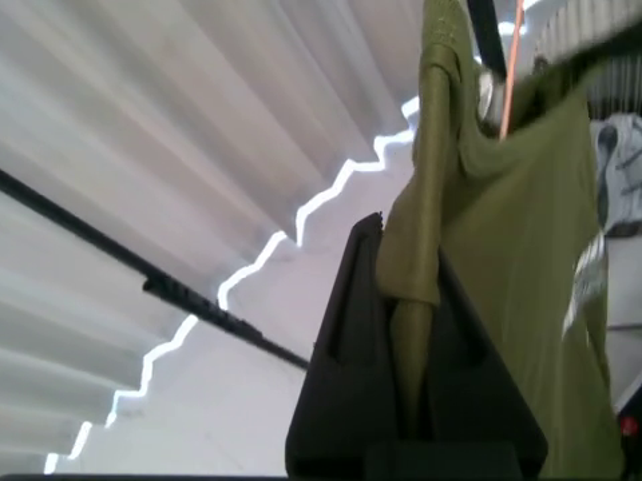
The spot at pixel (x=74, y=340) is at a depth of 1.41 meters.
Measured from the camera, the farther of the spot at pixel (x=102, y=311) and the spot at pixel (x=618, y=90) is the spot at pixel (x=102, y=311).
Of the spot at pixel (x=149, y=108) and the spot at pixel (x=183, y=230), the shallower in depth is the spot at pixel (x=149, y=108).
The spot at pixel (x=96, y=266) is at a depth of 1.32 meters.
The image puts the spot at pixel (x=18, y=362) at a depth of 1.33 meters.
